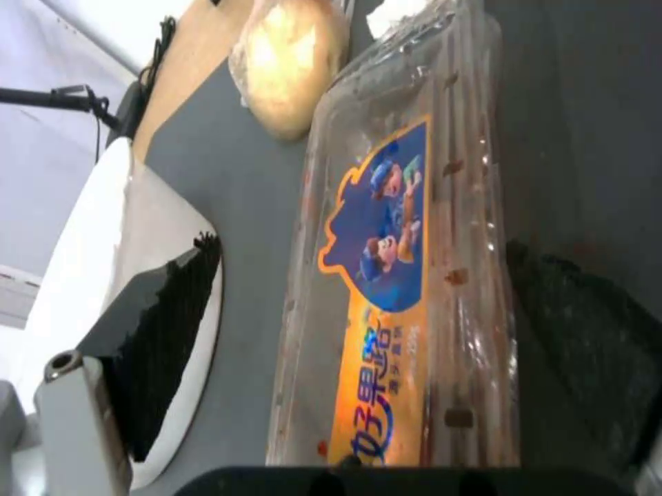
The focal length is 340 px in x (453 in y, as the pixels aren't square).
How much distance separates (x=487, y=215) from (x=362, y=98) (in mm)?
91

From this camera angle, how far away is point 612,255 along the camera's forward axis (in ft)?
0.396

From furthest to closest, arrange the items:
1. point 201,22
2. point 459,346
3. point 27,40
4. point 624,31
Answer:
point 27,40 → point 201,22 → point 624,31 → point 459,346

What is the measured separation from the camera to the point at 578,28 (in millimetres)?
151

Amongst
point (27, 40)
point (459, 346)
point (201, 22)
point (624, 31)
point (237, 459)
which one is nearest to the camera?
point (459, 346)

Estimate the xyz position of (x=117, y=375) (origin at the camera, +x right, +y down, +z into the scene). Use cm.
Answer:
(-4.7, 2.1, 7.3)

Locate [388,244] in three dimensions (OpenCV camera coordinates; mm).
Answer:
(24, -1, 139)

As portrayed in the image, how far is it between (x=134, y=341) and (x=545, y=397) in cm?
13.1

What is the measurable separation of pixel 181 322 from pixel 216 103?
361 mm

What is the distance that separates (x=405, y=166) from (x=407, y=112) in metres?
0.024

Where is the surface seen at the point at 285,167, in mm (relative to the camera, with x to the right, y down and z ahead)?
(-37, -48, 269)

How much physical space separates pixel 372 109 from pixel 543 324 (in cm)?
11.3

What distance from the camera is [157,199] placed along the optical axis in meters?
0.250

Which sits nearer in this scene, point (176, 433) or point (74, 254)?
point (176, 433)

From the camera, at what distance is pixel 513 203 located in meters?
0.147

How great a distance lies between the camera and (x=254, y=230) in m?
0.273

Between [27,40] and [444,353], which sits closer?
[444,353]

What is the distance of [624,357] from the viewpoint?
0.235 feet

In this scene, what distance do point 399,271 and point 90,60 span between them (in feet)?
3.250

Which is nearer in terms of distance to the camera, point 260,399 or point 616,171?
point 616,171

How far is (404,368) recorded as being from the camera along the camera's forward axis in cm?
11.9

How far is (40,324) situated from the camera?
12.63 inches

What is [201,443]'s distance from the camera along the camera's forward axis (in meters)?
0.244
